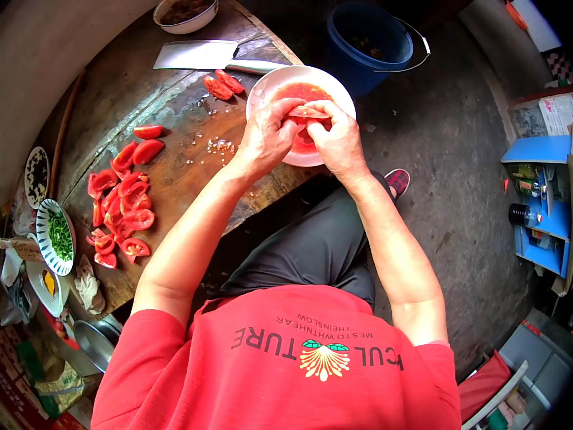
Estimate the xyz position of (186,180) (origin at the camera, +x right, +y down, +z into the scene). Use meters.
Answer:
(-0.179, -0.064, 0.367)

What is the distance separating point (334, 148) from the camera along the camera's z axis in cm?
25.5

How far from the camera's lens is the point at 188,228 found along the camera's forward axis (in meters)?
0.244

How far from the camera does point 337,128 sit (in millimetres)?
255

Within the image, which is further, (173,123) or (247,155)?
(173,123)

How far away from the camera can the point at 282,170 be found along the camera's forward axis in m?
0.378

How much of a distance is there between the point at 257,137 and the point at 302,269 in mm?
221

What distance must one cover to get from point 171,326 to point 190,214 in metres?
0.136

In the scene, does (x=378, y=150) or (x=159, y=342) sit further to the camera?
(x=378, y=150)

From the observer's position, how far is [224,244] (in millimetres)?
996

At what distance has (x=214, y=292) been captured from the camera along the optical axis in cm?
37.7

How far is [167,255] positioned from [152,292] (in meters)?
0.052

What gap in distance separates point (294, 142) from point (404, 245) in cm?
23.7

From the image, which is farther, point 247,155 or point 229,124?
point 229,124

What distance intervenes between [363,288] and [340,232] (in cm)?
13.1

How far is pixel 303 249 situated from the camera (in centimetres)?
35.9

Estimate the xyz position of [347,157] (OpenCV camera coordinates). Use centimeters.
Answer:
(7.5, -7.0, 25.6)

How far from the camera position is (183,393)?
123mm

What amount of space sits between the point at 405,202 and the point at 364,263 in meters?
0.768

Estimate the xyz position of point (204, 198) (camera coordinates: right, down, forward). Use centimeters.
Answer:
(-9.7, -1.9, 24.9)

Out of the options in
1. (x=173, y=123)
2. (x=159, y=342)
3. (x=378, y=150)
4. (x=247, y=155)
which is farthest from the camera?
(x=378, y=150)

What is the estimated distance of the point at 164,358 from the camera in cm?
15.7

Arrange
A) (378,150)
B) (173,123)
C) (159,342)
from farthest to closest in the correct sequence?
(378,150) → (173,123) → (159,342)
